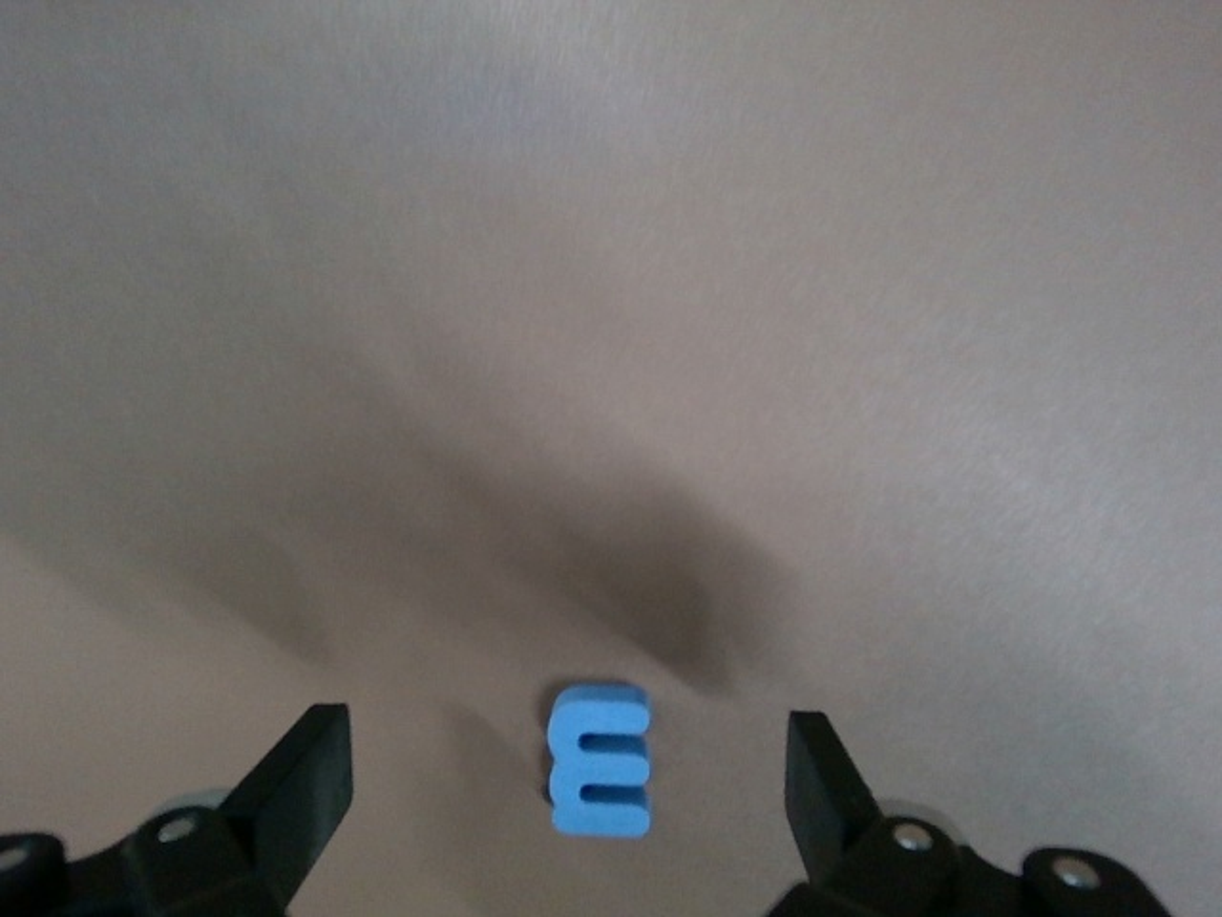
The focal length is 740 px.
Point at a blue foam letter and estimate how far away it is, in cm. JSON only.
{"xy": [600, 721], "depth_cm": 17.1}
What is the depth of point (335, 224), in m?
0.158
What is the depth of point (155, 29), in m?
0.152
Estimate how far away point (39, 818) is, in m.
0.199
